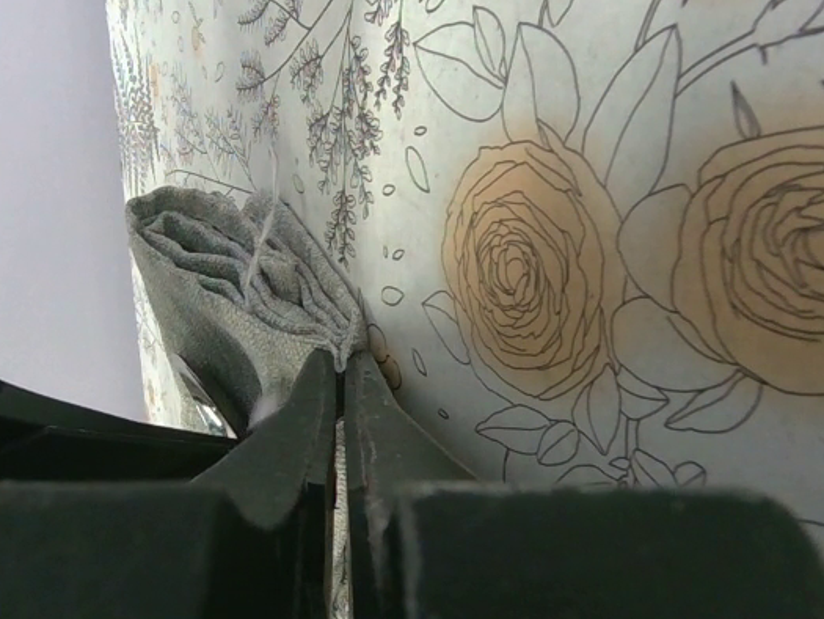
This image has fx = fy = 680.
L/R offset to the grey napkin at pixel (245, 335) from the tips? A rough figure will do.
left by 2 cm
